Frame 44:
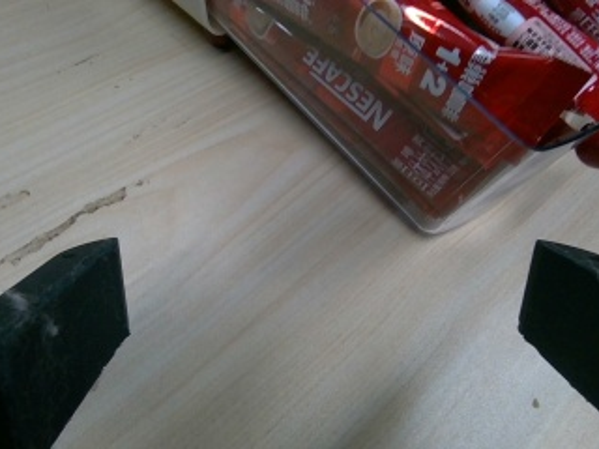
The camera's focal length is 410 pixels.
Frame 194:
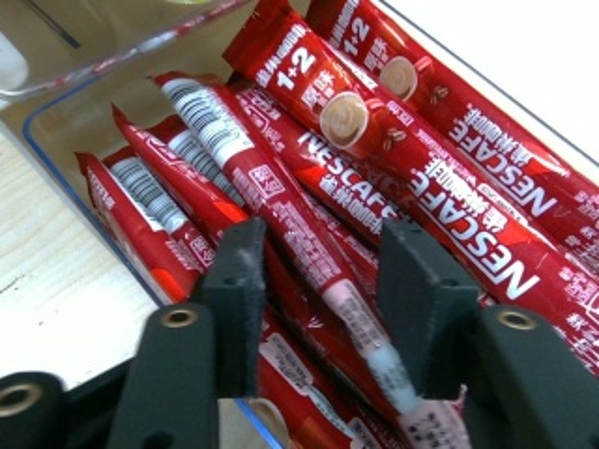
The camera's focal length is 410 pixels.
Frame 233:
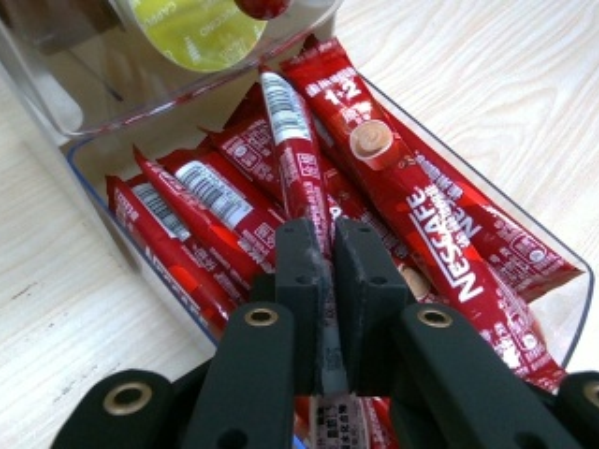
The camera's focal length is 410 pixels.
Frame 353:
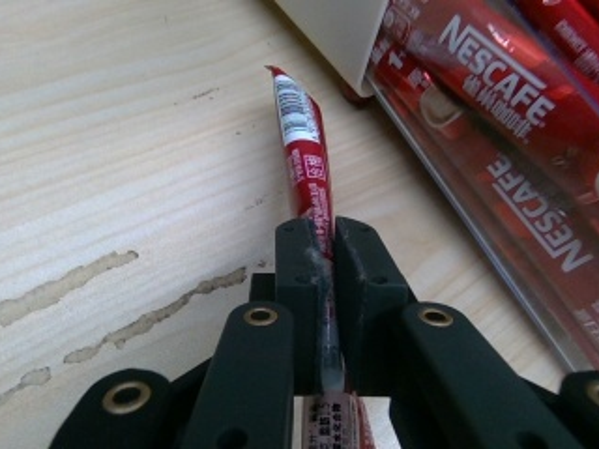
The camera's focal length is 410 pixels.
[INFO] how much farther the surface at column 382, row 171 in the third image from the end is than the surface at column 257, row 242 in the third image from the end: 3.0 cm.
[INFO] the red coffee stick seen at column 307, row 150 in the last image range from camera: 13.2 cm.
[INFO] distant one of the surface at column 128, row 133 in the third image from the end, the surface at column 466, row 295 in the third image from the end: The surface at column 128, row 133 in the third image from the end.
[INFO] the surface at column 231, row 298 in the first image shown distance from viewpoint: 13.8 cm.
